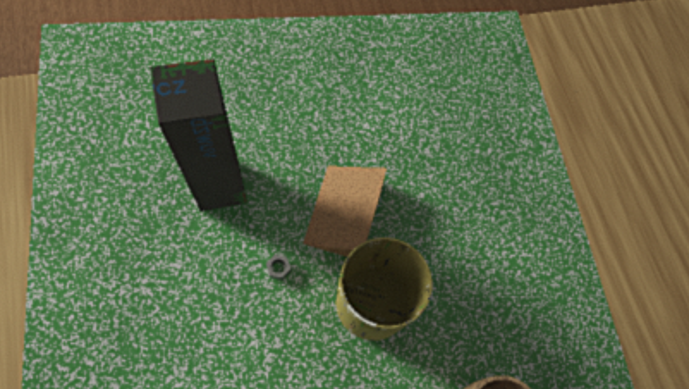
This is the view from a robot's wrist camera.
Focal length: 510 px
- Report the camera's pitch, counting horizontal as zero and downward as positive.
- 65°
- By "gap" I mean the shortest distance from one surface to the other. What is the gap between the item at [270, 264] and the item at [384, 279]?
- 0.039 meters
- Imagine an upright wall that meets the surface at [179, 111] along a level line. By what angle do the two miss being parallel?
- 88°
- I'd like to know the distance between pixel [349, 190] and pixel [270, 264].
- 0.085 meters
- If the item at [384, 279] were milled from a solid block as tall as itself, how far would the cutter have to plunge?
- 0.064 meters
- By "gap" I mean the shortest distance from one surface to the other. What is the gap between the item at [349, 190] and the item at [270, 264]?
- 0.018 meters
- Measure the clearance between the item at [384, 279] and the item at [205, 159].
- 0.096 meters
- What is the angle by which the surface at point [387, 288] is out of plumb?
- 89°
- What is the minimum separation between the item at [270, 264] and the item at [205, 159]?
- 0.050 meters
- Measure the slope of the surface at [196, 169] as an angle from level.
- 90°
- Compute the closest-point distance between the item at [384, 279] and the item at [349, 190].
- 0.007 meters
